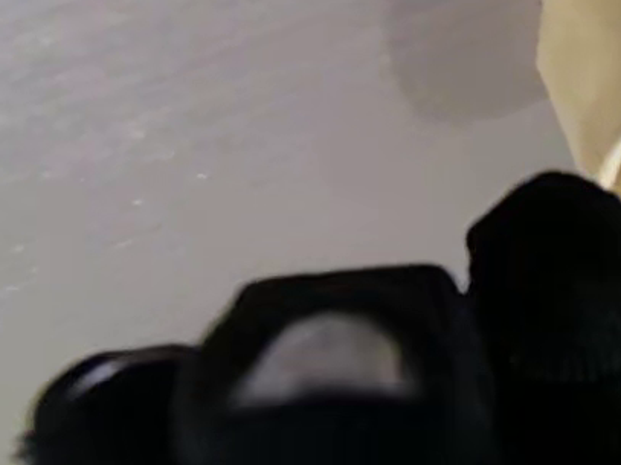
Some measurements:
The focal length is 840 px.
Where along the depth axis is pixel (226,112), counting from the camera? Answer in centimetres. 23.0
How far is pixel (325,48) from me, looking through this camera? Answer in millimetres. 217
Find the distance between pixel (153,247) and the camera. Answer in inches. 11.6
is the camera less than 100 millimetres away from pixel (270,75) No
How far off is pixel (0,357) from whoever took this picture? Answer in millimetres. 336
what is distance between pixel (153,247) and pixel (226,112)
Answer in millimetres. 81
